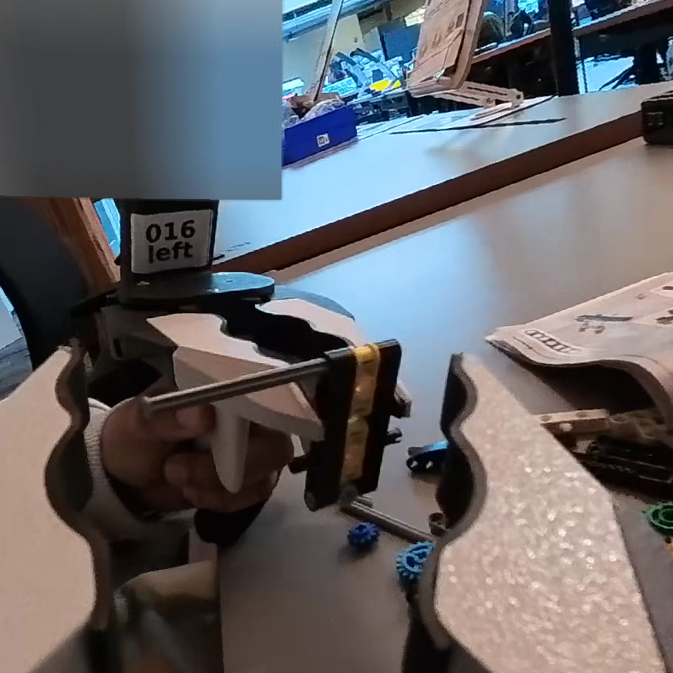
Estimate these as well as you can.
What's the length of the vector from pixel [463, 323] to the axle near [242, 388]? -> Around 33.3 cm, point to point.
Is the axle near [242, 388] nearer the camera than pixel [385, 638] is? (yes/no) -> Yes
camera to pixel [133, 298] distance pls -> I'd estimate 25.4 cm.
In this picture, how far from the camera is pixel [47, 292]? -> 117.2 cm from the camera.
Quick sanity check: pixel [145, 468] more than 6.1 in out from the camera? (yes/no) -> Yes
